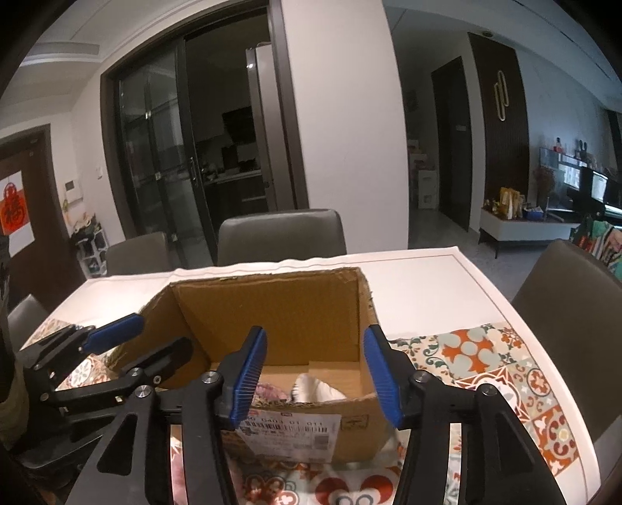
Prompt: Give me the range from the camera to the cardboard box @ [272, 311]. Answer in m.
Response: 0.26 m, roughly.

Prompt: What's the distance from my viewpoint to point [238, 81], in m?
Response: Maybe 2.50 m.

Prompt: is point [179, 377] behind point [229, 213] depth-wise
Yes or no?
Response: No

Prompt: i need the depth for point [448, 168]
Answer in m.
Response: Around 2.61 m.

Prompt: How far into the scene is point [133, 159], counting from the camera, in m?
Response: Roughly 1.32 m.

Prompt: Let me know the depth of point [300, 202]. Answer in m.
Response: It's about 1.36 m away.

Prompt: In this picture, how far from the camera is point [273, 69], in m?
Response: Somewhere near 1.07 m.

